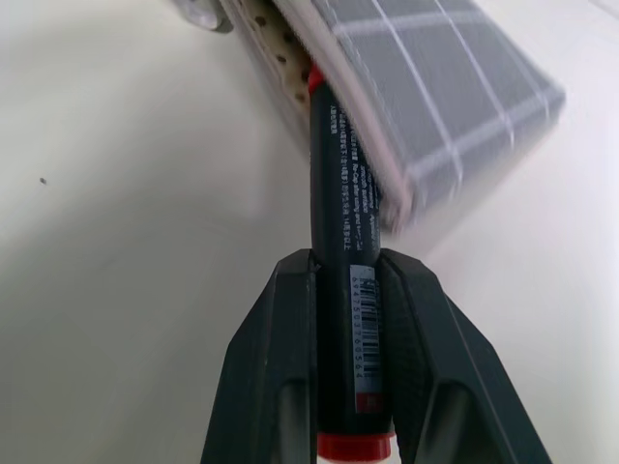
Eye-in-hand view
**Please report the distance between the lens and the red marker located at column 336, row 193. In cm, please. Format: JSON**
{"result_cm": 9.1}

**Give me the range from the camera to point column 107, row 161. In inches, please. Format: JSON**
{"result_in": 4.9}

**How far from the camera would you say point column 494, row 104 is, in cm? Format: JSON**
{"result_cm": 12.0}

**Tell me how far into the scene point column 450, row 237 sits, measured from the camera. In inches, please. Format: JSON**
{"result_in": 5.4}

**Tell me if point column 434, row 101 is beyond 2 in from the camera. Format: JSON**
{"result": true}

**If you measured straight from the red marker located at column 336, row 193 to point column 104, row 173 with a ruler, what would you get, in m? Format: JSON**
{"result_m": 0.080}

